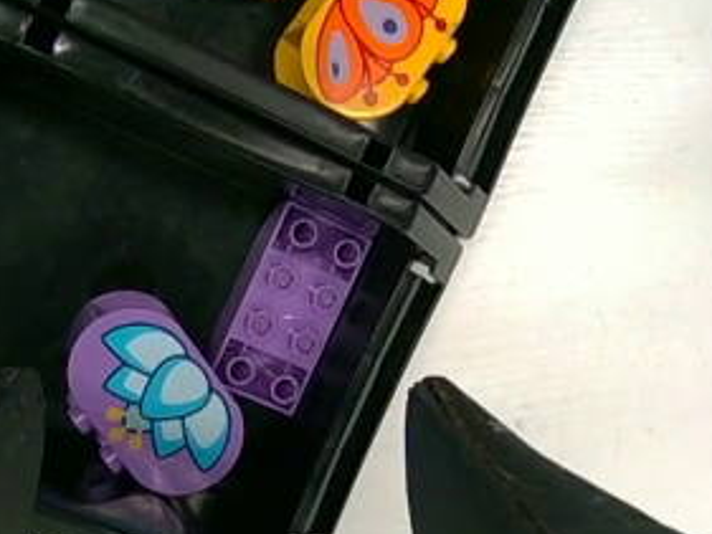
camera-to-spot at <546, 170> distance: 36.1 centimetres
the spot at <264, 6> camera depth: 32.3 centimetres
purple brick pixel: <305, 304>
